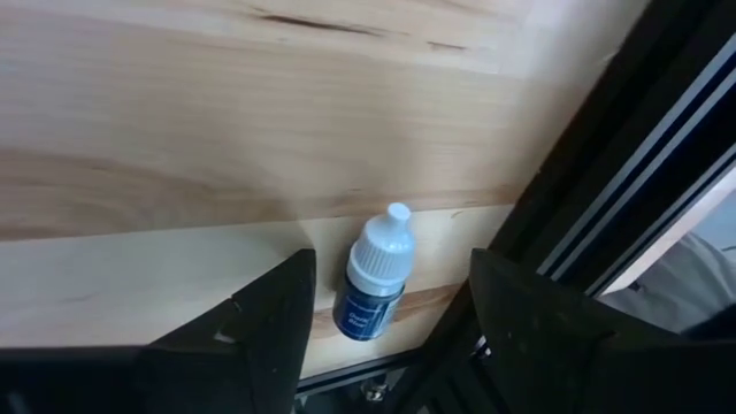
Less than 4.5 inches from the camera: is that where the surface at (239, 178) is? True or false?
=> True.
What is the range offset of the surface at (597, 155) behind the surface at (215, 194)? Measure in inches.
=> 1.5 inches.
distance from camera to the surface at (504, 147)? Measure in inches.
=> 4.4 inches.
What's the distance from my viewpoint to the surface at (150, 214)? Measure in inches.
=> 3.2 inches.
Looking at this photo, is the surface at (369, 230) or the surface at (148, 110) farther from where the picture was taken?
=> The surface at (369, 230).
